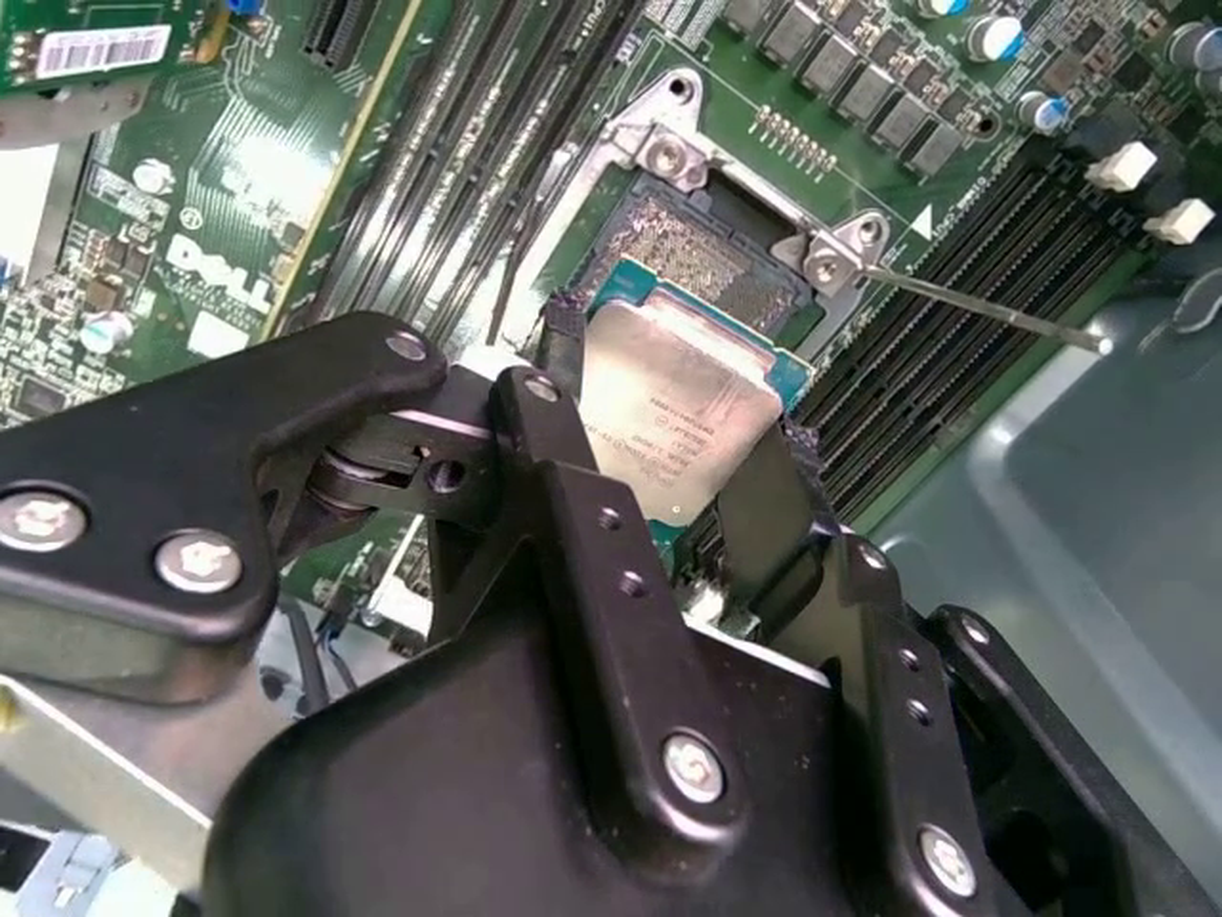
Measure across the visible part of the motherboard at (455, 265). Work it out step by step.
Actual span ≈ 27.1 cm
Opposite edges: (54, 265), (1146, 265)
Span in the image = 1146 − 54 = 1092 px
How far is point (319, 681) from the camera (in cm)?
21.7
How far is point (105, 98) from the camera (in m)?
0.136
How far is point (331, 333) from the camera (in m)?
0.099
